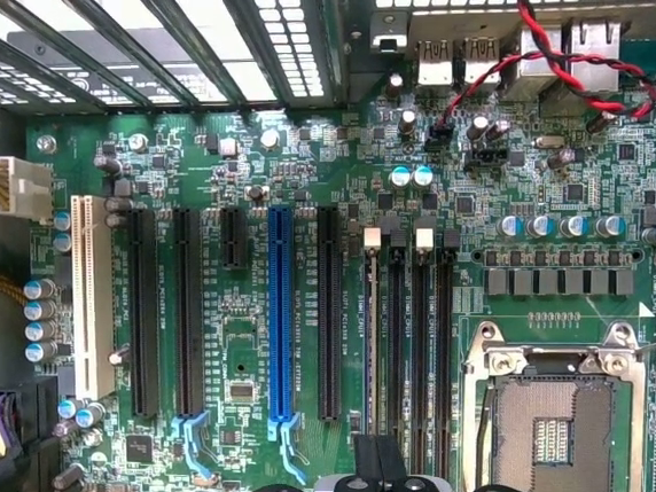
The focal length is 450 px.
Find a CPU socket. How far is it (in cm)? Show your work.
Pixel: (546, 410)
Endpoints: (462, 427), (645, 427)
Size in the image = 645 − 462 = 183 px
Actual size ≈ 7.7 cm
Distance = focal length × actual size ÷ size in the image = 450 × 7.7 ÷ 183 = 18.9 cm
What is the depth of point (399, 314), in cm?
19.3
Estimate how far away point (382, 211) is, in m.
0.194
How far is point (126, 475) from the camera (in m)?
0.204
